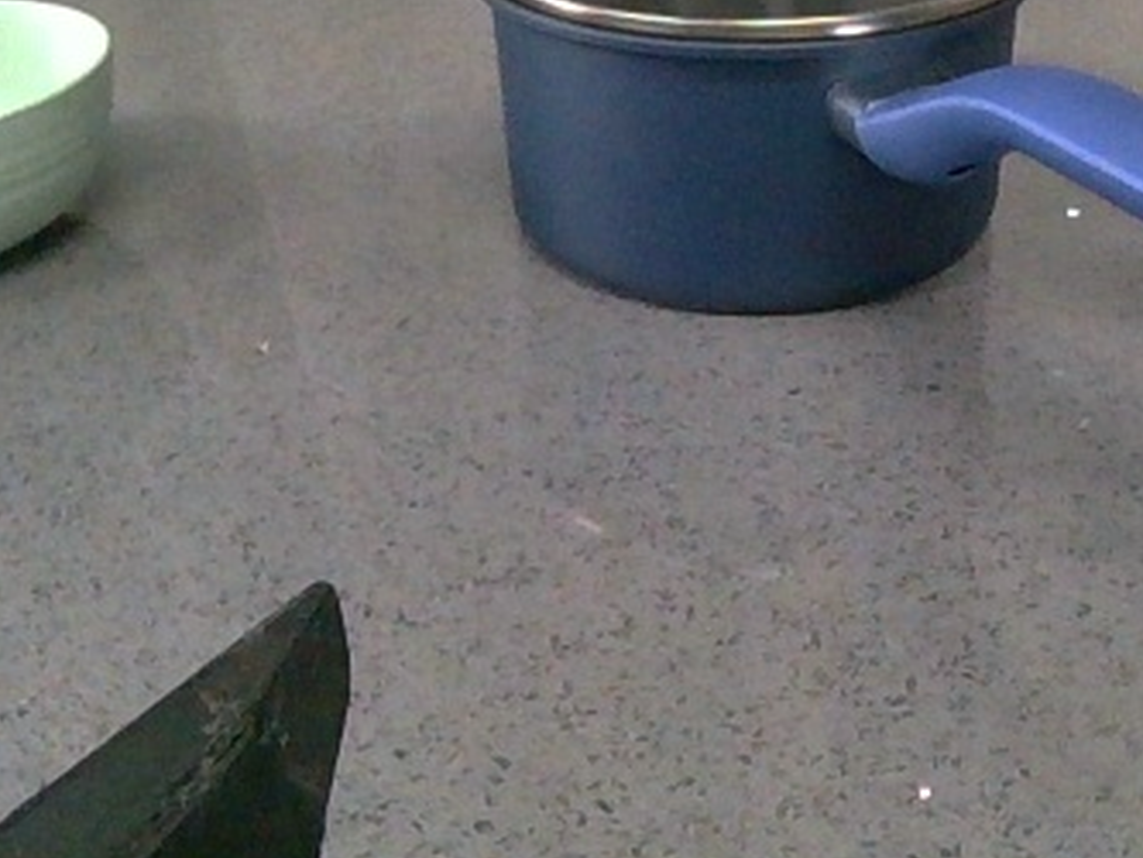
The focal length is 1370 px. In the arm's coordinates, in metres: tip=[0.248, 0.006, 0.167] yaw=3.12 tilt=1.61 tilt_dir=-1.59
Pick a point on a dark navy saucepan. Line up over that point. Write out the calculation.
Dark navy saucepan: pixel (749, 97)
Where the gripper would land: below the picture
Offset right in the picture ≈ -0.015 m
Offset up in the picture ≈ 0.262 m
Picture right, in the arm's axes = (cos(yaw), sin(yaw)) = (cos(3.12), sin(3.12)) = (-1.000, 0.022)
Picture up, in the arm's axes = (-sin(yaw), cos(yaw)) = (-0.022, -1.000)
Move = offset right × picture right + offset up × picture up = -0.015 × (-1.000, 0.022) + 0.262 × (-0.022, -1.000) = (0.009, -0.262) m
Target = tip + move = (0.248, 0.006) + (0.009, -0.262) = (0.257, -0.256) m
Length of the move = √(0.009² + (-0.262)²) = 0.262 m
Lined up already (within 0.02 m)? 0.262 ≥ 0.02, so no
